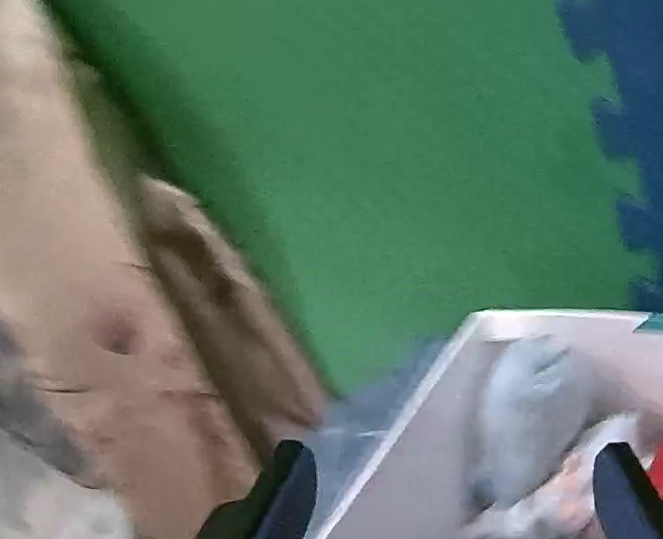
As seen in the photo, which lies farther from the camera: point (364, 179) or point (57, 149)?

point (57, 149)

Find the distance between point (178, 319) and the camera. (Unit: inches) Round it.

26

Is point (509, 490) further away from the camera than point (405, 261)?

No.

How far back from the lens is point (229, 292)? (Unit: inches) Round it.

30

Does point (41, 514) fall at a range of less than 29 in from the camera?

No.

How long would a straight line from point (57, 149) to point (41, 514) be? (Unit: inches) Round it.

32

